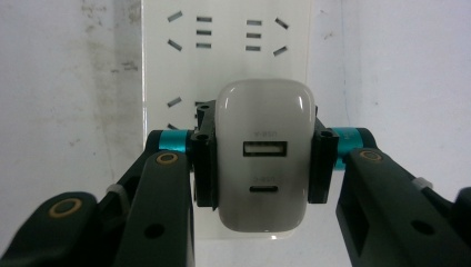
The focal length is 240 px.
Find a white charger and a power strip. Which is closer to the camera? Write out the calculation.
White charger: pixel (266, 108), depth ≈ 8.6 cm
Power strip: pixel (217, 41), depth ≈ 12.1 cm
Compare the depths: 8.6 < 12.1
Closer: white charger
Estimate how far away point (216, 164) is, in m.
0.093
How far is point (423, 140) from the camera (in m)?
0.168
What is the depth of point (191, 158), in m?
0.091
